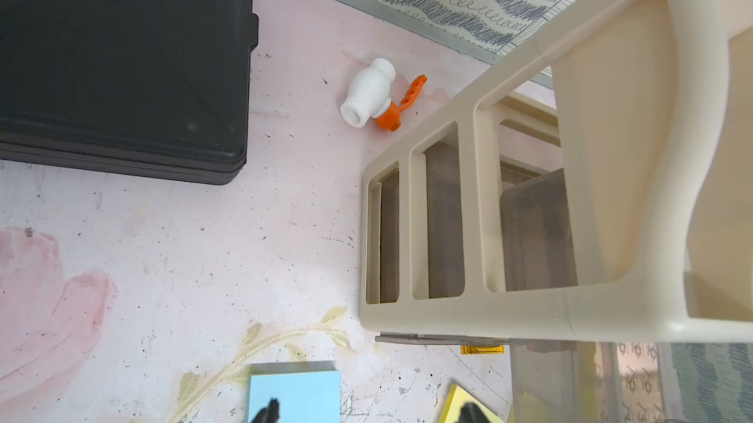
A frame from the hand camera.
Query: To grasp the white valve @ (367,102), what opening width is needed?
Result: ~2 inches
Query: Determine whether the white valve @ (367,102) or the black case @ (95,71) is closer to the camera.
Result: the black case
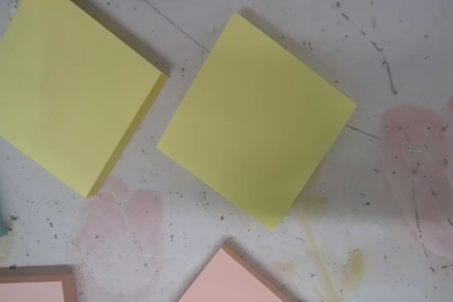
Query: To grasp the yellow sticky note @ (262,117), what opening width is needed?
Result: ~3 inches
